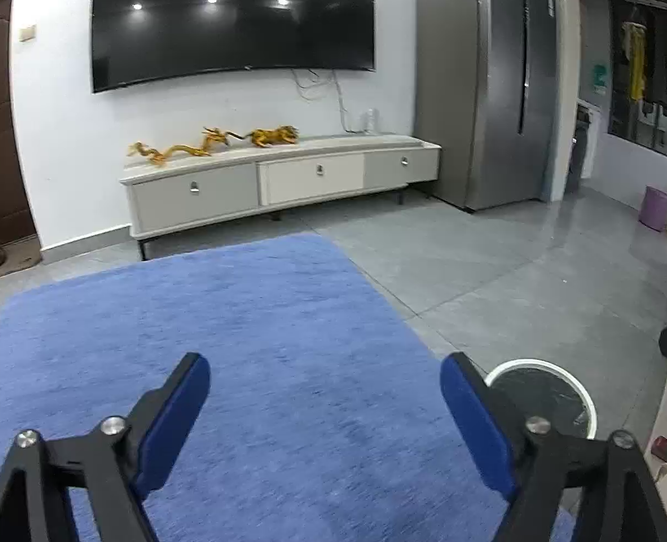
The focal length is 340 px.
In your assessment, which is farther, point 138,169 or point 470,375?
point 138,169

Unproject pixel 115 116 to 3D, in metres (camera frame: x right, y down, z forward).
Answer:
(-1.060, -0.747, 1.264)

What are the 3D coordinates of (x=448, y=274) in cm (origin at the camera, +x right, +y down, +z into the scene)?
(49.0, 1.6, 137.7)

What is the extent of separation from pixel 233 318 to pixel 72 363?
0.211 m

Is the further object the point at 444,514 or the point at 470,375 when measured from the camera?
the point at 444,514

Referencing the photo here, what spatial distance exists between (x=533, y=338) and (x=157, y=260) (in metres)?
1.142

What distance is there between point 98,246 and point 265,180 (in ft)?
3.234

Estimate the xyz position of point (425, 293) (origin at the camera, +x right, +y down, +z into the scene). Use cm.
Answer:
(34.9, 8.7, 125.3)

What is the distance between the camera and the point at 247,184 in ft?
5.016

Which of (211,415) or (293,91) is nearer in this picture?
(211,415)

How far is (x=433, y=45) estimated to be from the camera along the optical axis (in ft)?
5.779

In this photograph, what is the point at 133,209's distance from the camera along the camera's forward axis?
128.6 cm

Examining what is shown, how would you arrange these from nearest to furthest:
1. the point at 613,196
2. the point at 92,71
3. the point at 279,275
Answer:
the point at 279,275, the point at 92,71, the point at 613,196

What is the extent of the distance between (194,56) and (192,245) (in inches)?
37.05

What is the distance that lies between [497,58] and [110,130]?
2127 millimetres

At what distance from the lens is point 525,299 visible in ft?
3.980

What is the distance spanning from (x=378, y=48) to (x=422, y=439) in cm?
218.7

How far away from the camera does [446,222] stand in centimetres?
186.6

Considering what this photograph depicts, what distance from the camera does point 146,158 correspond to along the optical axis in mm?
1394

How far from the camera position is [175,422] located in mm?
80

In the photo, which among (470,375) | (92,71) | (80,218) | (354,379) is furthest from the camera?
(80,218)

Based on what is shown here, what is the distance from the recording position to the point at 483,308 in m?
1.172

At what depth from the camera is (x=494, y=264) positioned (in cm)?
145.5
